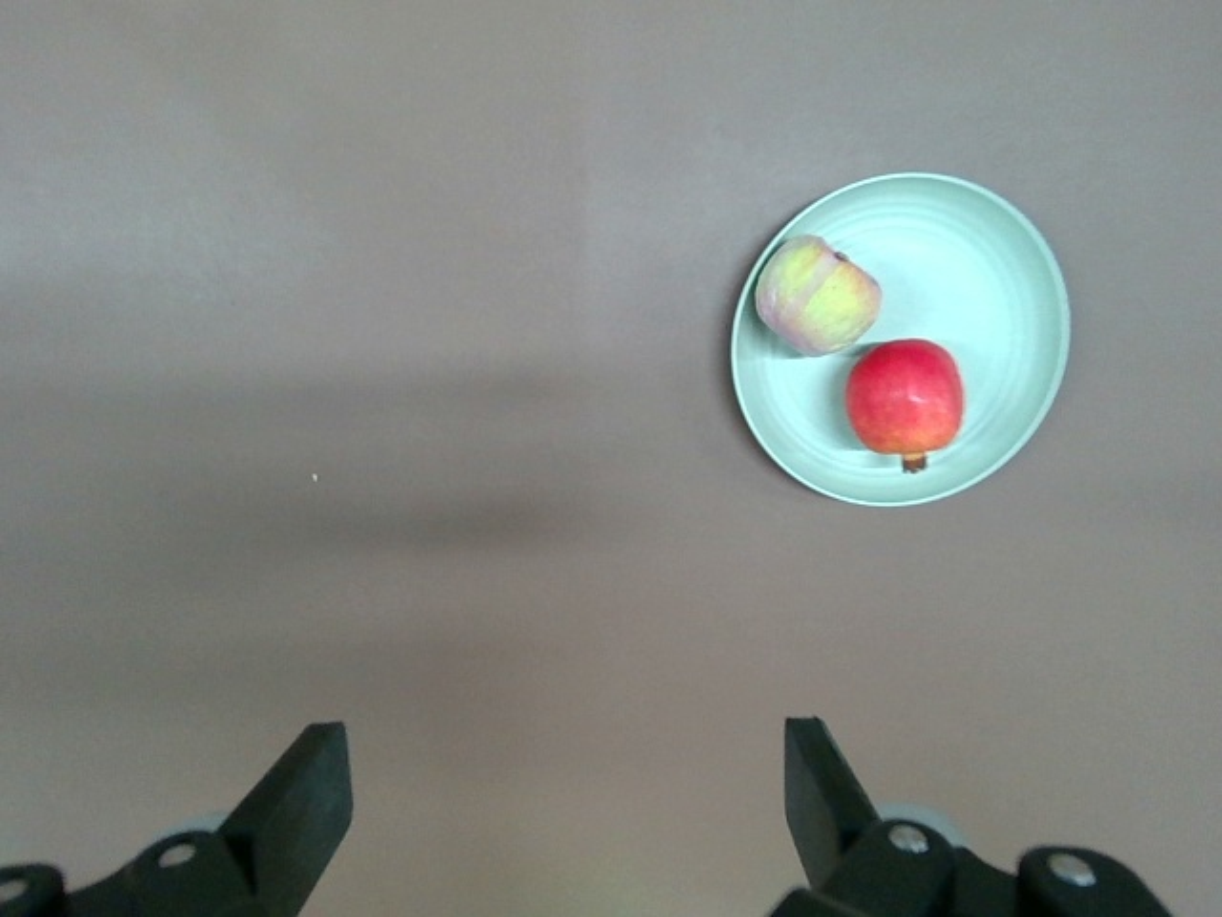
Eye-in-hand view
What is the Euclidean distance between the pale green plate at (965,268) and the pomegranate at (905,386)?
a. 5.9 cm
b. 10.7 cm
b. 10.7 cm

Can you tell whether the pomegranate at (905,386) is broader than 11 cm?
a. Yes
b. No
b. No

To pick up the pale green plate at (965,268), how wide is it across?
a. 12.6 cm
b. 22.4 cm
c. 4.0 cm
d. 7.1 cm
b. 22.4 cm

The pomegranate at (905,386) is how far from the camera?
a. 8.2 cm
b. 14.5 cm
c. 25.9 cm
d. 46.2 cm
d. 46.2 cm

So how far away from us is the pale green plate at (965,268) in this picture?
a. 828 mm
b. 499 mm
b. 499 mm

